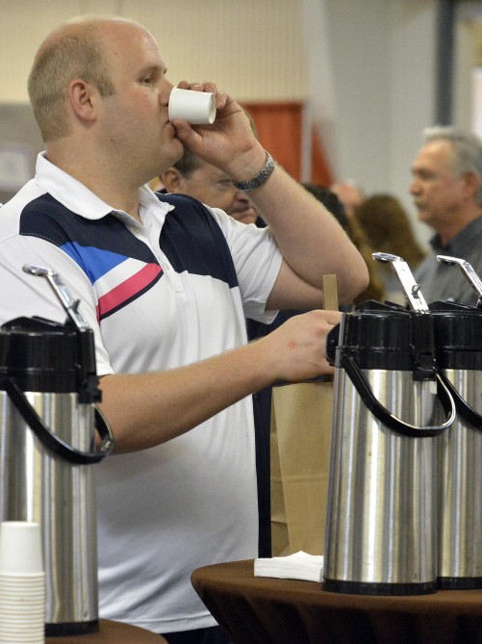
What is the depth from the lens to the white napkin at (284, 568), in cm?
369.4
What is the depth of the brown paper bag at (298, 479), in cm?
379.6
